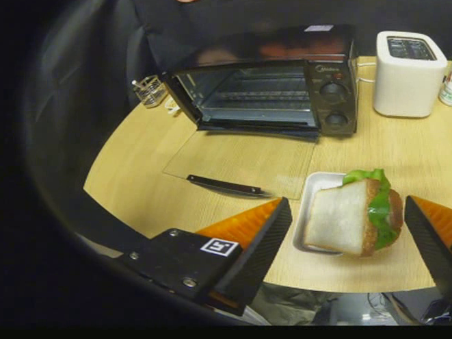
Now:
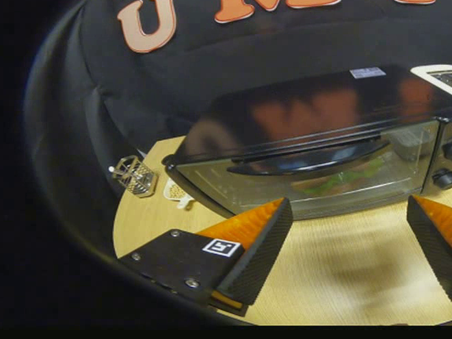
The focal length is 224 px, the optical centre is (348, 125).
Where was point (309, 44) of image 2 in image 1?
[316, 5]
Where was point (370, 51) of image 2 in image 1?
[371, 16]
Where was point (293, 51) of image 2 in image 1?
[302, 10]
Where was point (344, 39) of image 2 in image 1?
[347, 4]
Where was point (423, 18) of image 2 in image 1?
out of view
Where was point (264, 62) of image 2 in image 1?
[278, 16]
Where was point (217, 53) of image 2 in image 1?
[242, 5]
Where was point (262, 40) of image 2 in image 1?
out of view
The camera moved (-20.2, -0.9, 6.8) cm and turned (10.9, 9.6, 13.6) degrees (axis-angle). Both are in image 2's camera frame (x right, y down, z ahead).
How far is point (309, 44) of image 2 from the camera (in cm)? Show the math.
In image 1: (316, 5)
Lens distortion: too large to triangulate
Depth by eye: about 64.5 cm
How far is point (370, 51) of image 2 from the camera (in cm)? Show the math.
In image 1: (371, 16)
Lens distortion: too large to triangulate
Depth by eye: about 68.4 cm
